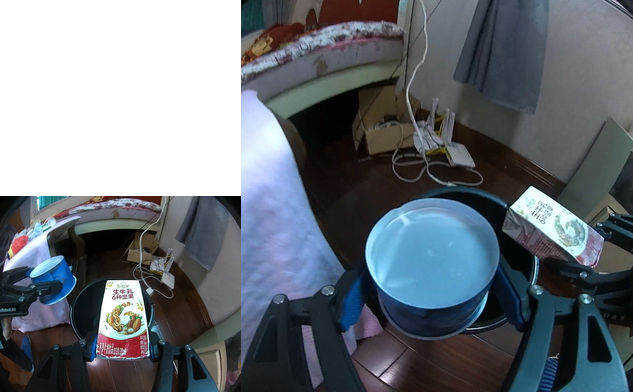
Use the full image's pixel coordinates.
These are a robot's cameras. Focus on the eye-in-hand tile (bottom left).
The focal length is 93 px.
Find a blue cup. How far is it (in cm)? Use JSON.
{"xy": [58, 274], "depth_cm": 10.6}
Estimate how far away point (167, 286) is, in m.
0.595
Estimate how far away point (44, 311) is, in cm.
29.3
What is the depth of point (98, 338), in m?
0.084
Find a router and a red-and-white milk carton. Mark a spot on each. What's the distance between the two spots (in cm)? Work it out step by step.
Router: pixel (167, 279), depth ≈ 60.7 cm
Red-and-white milk carton: pixel (123, 316), depth ≈ 10.0 cm
Difference in the image plane ≈ 37.6 cm
Depth difference = 60.7 - 10.0 = 50.7 cm
Total distance = √(difference in the image plane² + depth difference²) = √(37.6² + 50.7²) = 63.1 cm
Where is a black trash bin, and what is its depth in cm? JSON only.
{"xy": [84, 310], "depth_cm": 31.8}
